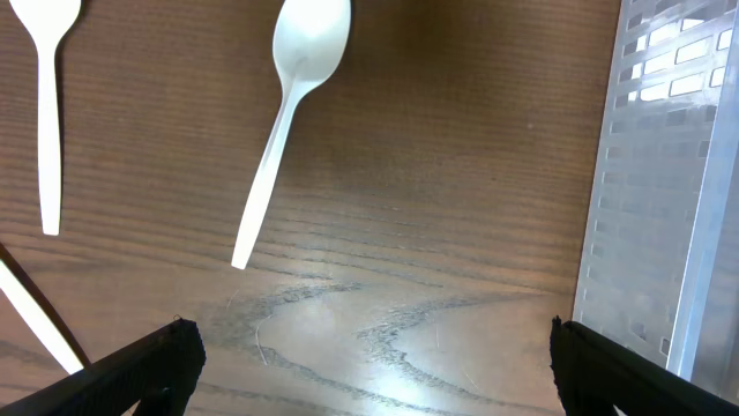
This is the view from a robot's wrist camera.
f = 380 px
Query: How far away does the surface at (443, 106) sit from the point where this was shot? Give it in inches.
Result: 8.3
Query: Measure the straight-line distance from the surface at (345, 399) to the surface at (305, 215). Give it in inches.
Result: 4.6
Query: Please tell me the depth of the surface at (345, 399) as seen from the camera. Give it in inches.
Result: 9.1
Query: Need depth of the surface at (647, 135) from the camera. Give it in inches.
Result: 6.9
Query: Tell me how far into the scene the surface at (95, 135) sits, measured from the camera. Give it in inches.
Result: 8.1
Query: Depth reading at the surface at (561, 208)? Give it in inches.
Result: 8.7
Query: At what distance from the camera does the surface at (305, 215) appear? Give it in inches.
Result: 8.5
